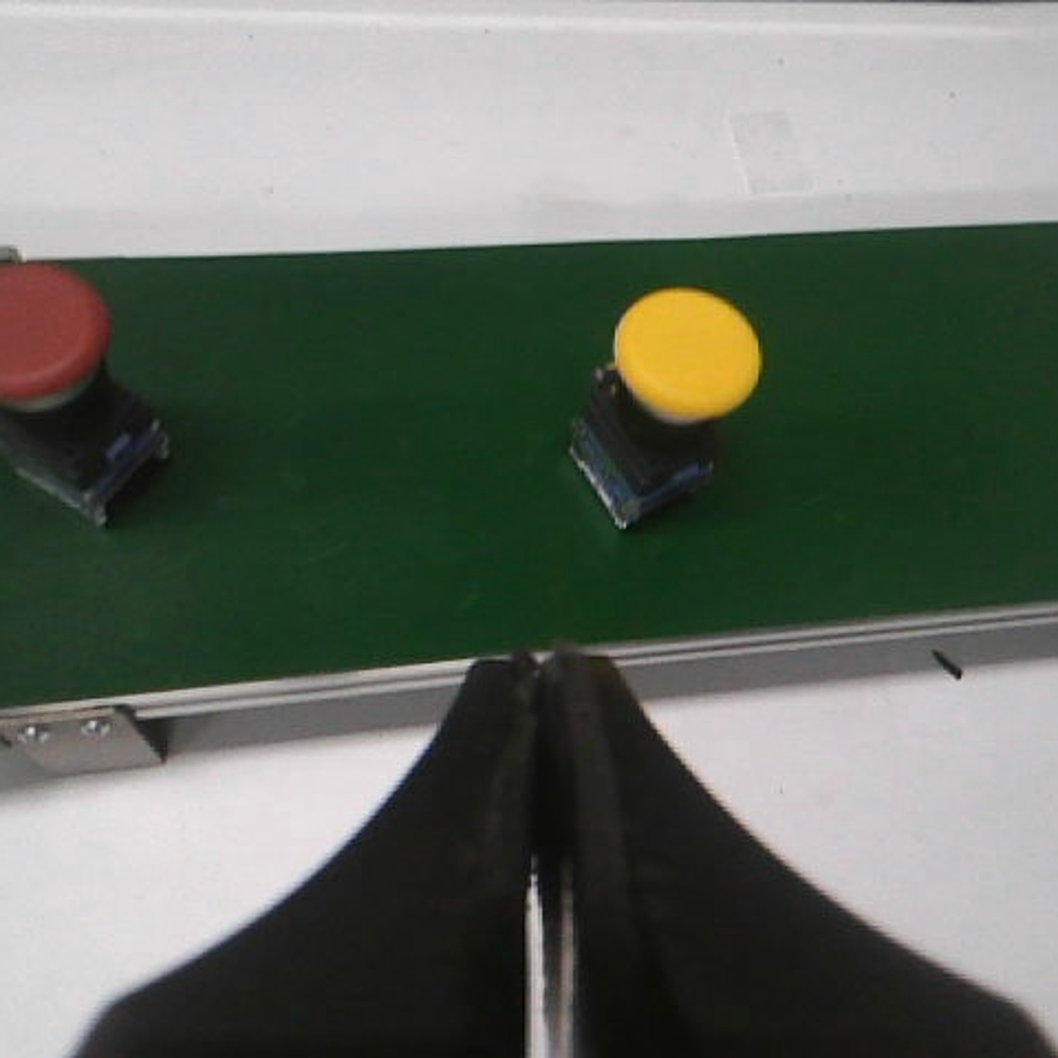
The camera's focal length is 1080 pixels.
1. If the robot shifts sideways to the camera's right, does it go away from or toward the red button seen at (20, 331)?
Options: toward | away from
away from
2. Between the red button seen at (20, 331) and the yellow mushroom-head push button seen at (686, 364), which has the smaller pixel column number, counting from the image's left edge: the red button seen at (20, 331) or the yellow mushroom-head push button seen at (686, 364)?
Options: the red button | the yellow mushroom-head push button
the red button
